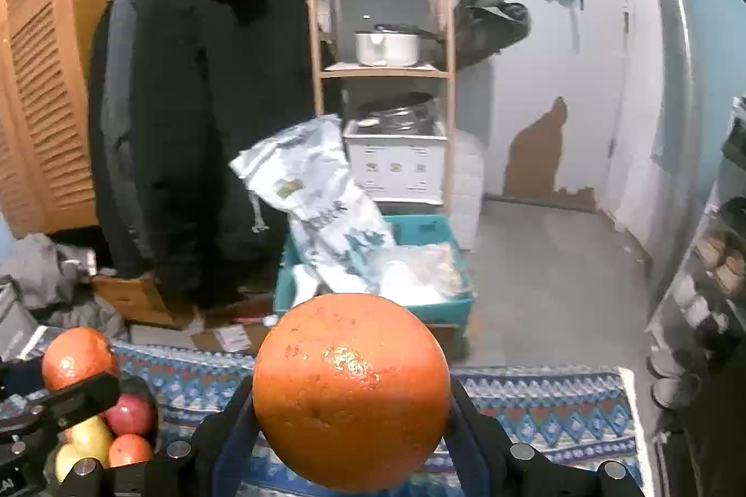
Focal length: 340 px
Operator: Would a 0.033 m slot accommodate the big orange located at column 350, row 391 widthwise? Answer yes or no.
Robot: No.
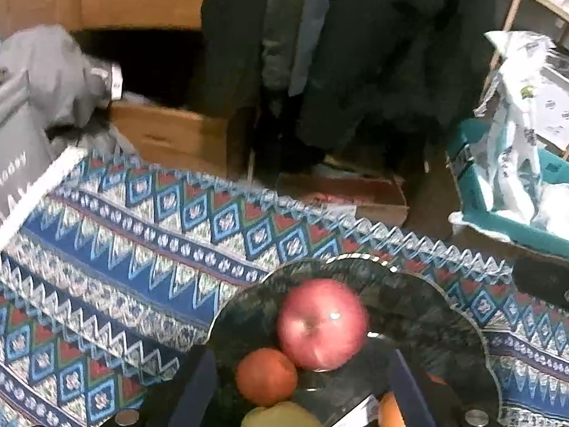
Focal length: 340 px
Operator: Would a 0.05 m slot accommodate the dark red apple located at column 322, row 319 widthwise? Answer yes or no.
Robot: No.
